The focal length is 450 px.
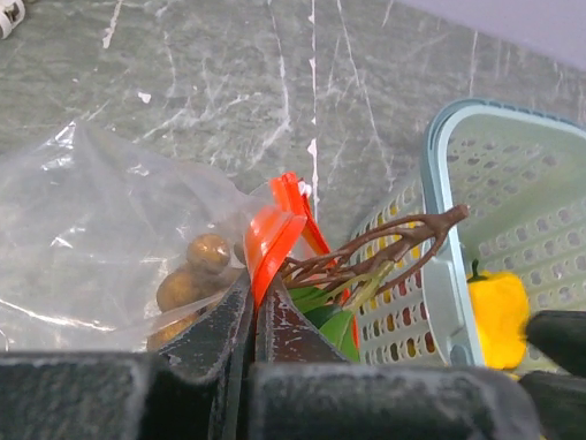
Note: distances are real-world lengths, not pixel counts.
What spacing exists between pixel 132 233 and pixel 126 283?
0.045 metres

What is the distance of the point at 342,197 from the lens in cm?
47.5

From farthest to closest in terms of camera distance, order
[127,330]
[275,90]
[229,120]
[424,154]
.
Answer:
[275,90]
[229,120]
[127,330]
[424,154]

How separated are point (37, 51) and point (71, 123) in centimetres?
8.3

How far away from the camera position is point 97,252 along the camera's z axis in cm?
36.0

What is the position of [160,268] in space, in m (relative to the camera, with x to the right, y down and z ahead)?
(-0.110, 0.041, 0.372)

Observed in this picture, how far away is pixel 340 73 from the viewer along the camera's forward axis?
1.799 ft

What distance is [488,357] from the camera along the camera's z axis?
1.273 ft

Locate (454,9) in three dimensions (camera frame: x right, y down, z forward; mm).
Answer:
(237, -309, 669)

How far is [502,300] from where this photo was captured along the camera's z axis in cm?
40.5

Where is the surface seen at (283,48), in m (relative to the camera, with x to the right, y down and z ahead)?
(-0.011, -0.200, 0.529)

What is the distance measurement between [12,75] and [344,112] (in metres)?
0.337

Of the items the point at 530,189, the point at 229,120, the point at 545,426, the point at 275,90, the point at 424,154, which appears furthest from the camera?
the point at 275,90

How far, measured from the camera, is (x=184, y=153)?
426 millimetres

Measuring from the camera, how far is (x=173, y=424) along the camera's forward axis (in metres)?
0.045

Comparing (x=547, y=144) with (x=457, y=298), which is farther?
(x=547, y=144)

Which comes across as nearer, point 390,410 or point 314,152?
point 390,410

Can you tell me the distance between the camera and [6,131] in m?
0.370

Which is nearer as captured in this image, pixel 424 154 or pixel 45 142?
pixel 424 154

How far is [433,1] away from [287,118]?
33.8cm

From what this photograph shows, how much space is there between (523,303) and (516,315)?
14mm

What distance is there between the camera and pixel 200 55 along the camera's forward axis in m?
0.479

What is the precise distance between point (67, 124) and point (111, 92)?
54 mm
